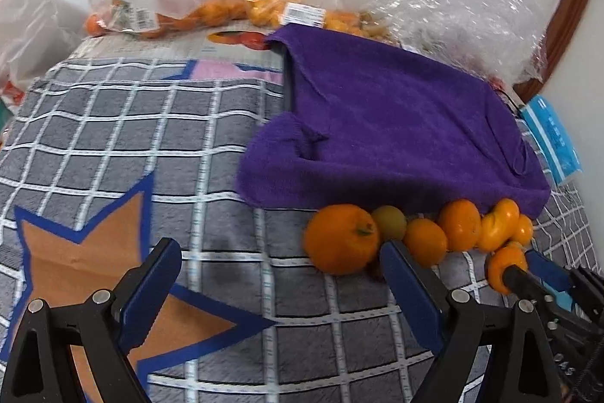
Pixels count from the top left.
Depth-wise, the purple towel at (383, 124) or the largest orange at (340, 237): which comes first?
The largest orange
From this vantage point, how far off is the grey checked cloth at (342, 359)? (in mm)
118 mm
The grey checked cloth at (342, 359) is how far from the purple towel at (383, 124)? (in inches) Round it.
8 in
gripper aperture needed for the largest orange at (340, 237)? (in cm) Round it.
4 cm
